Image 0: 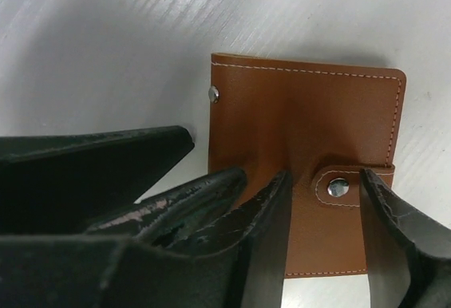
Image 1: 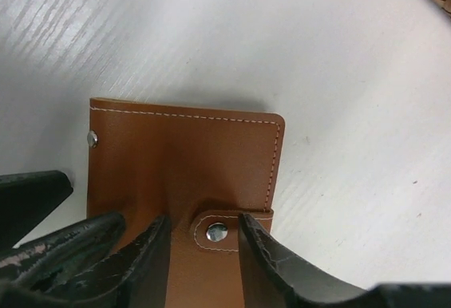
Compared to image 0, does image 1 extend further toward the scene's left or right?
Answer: right
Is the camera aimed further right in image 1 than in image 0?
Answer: yes
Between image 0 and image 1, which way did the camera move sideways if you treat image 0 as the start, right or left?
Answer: right
